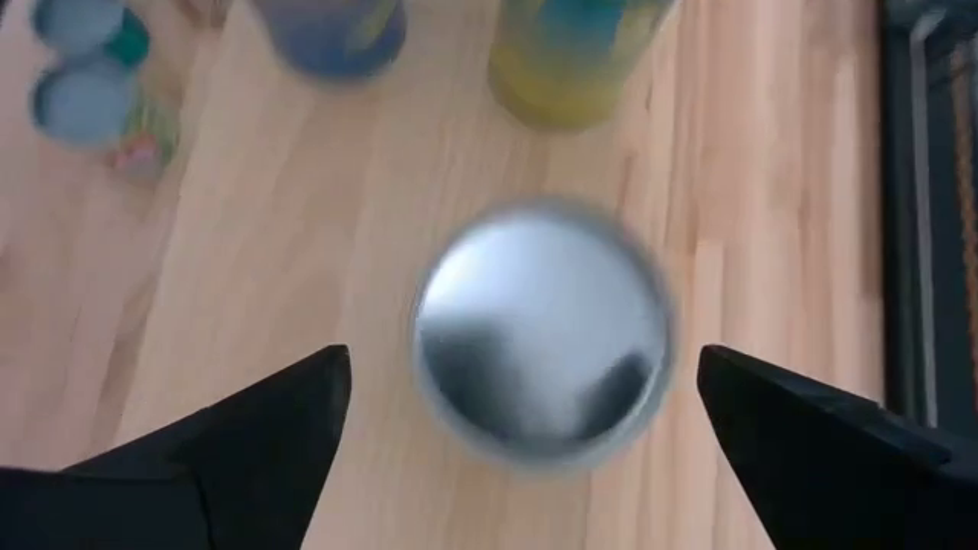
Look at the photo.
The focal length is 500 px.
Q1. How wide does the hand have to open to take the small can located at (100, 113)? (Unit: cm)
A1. Just about 5.7 cm.

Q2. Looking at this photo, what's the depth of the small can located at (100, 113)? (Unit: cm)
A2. Its depth is about 32.4 cm.

